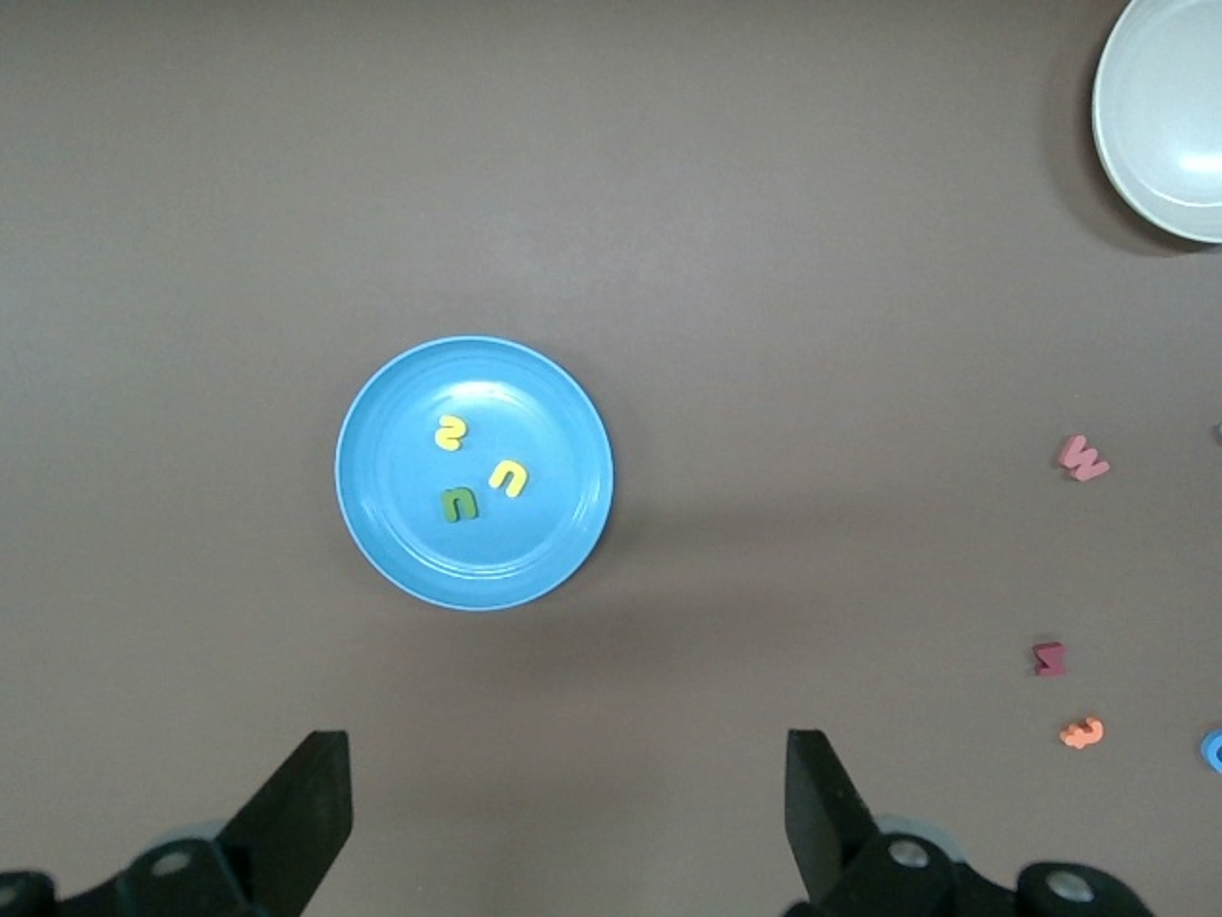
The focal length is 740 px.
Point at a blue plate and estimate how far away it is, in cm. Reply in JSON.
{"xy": [478, 533], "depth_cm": 54.8}
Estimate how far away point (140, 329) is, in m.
0.53
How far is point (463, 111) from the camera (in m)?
0.52
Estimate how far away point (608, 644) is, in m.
0.57
